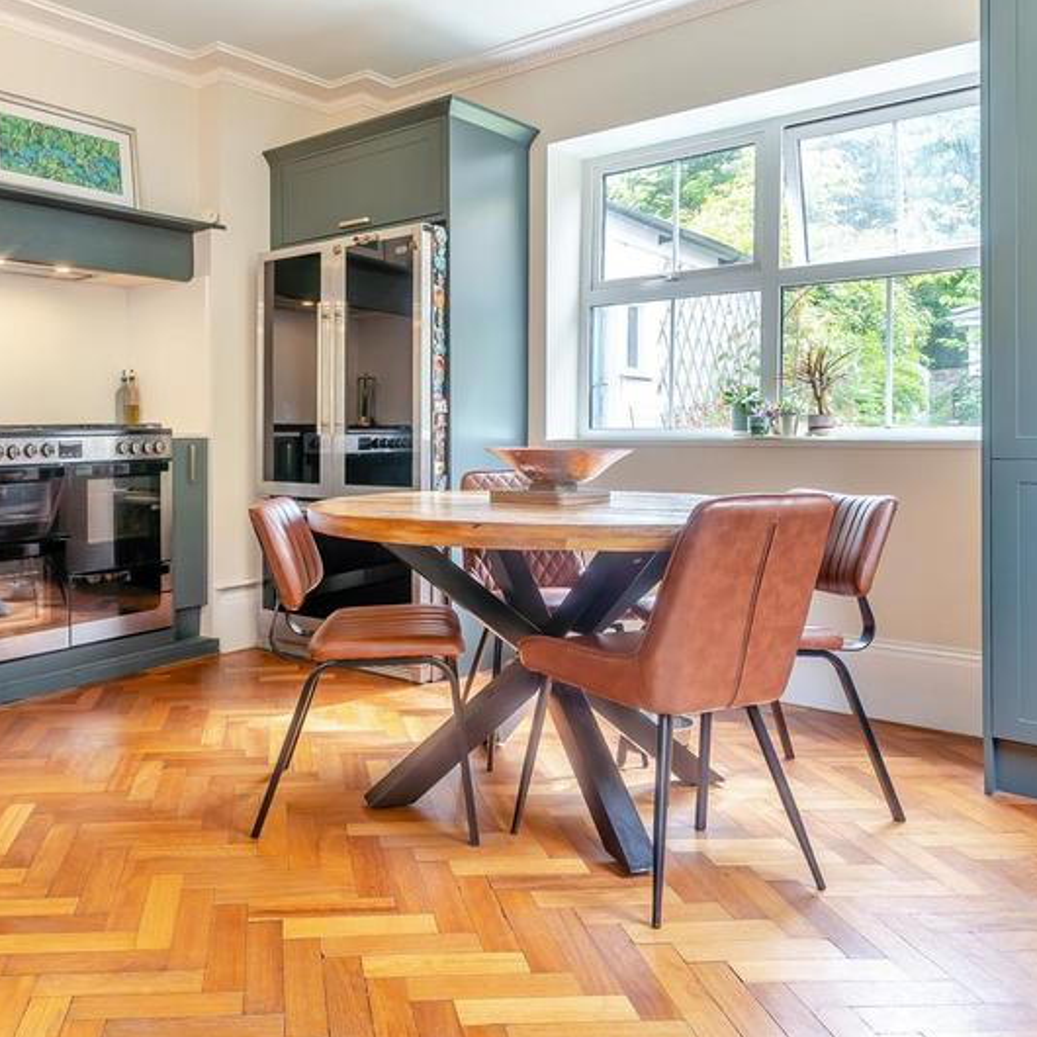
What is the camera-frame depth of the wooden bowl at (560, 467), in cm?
262.3
